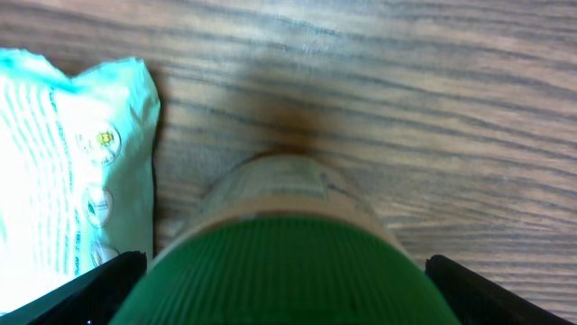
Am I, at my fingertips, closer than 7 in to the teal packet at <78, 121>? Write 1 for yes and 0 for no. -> 1
